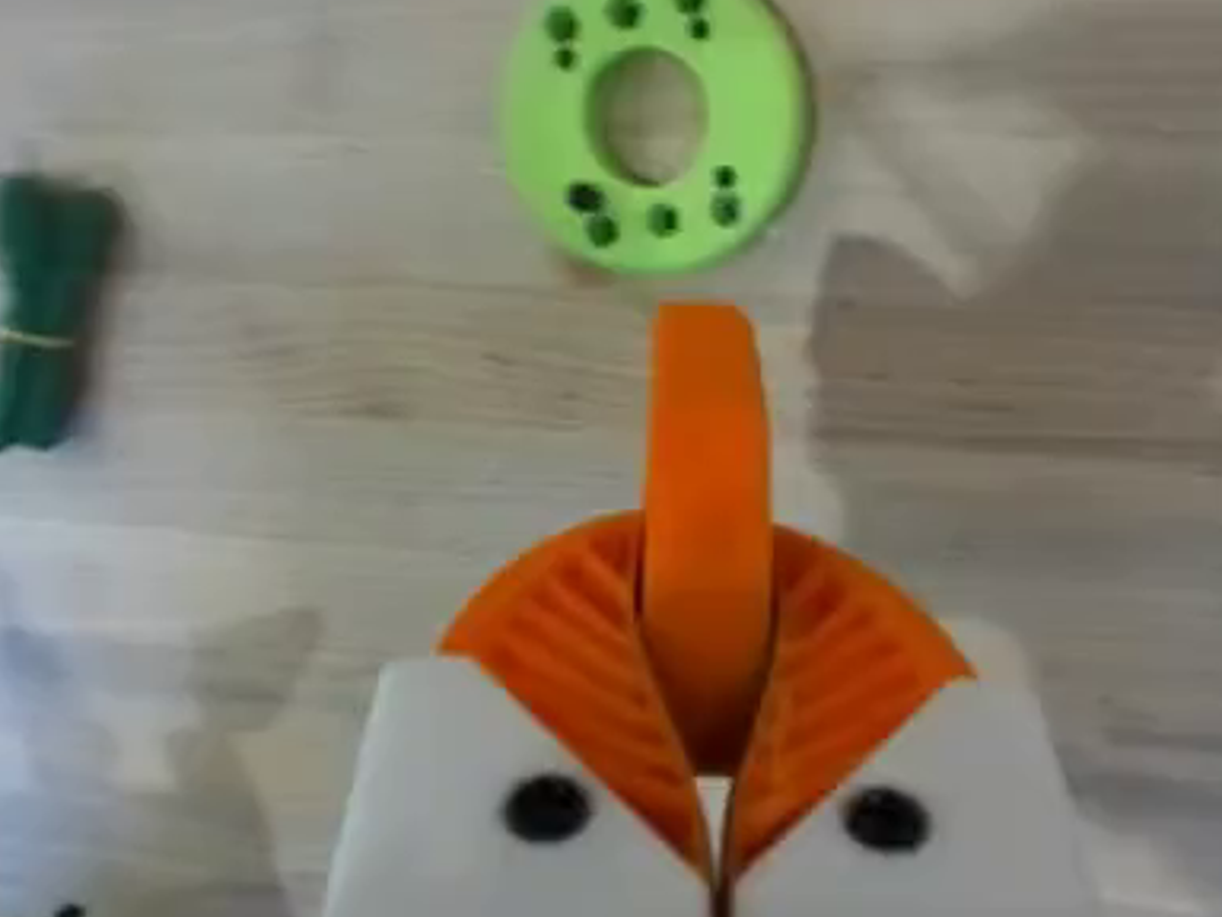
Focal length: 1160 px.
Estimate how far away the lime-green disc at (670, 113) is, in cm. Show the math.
Physical size ≈ 8.9 cm
Endpoints: (501, 113), (806, 113)
Size in pixels = 806 - 501 = 305 px
Distance from the camera = focal length * physical size / size in pixels = 1160 * 8.9 / 305 = 33.8 cm
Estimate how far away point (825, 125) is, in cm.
34.0
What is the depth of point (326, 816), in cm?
44.2
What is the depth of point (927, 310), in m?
0.347
